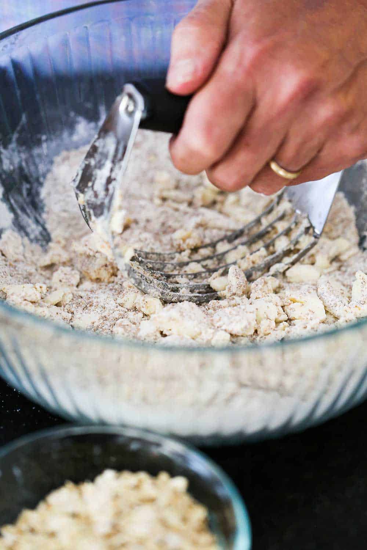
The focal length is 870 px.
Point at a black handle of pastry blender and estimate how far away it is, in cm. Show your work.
Location: (161, 106)
Endpoints: (145, 80), (178, 132)
Apparent size = sqrt((178 - 145)**2 + (132 - 80)**2) = 62 px
Actual size ~ 2.8 cm
Distance from the camera = focal length * actual size / apparent size = 870 * 2.8 / 62 = 39.3 cm
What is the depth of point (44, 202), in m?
0.539
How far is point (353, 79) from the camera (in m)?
0.426
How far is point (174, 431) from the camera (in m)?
0.377
